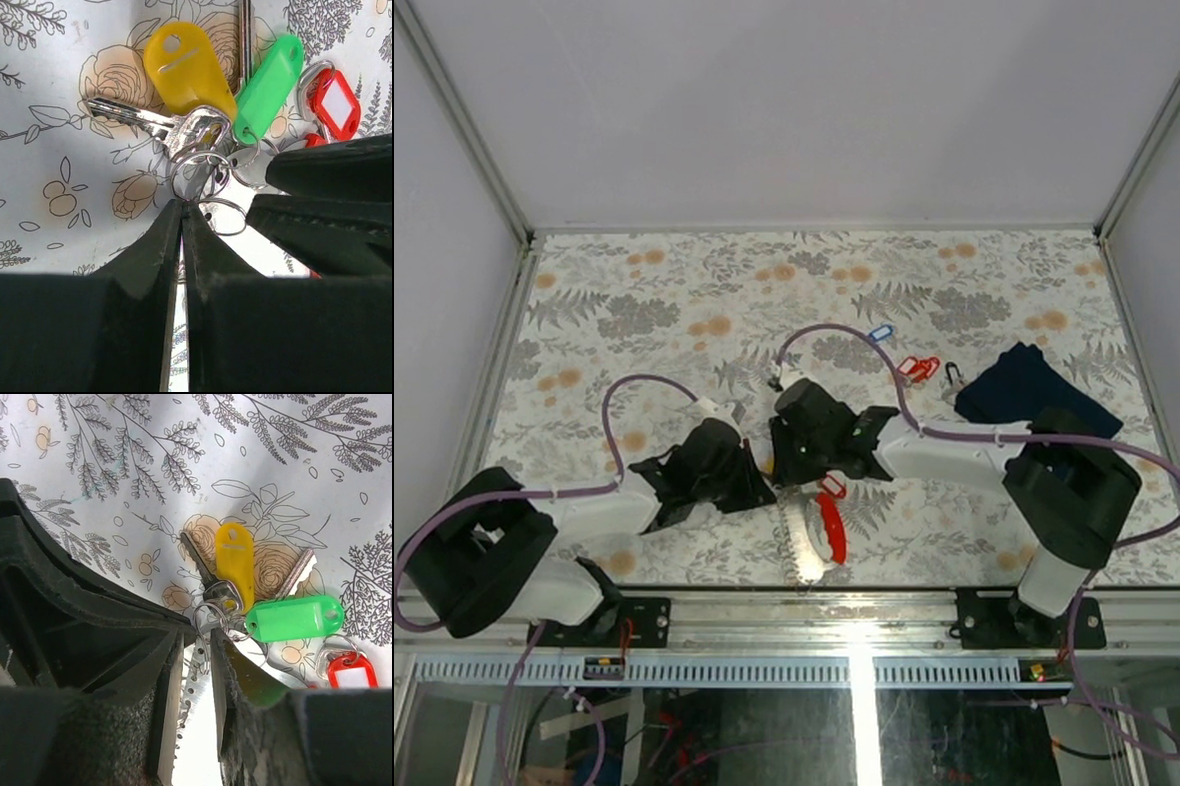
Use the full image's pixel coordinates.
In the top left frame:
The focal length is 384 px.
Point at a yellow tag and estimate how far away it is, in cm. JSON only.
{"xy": [188, 72], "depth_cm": 12.2}
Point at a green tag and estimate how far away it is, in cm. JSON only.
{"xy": [270, 87], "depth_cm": 15.0}
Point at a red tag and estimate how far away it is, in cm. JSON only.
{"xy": [333, 104], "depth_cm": 18.1}
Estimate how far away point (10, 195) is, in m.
0.113
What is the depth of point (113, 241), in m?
0.140
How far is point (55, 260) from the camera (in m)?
0.129
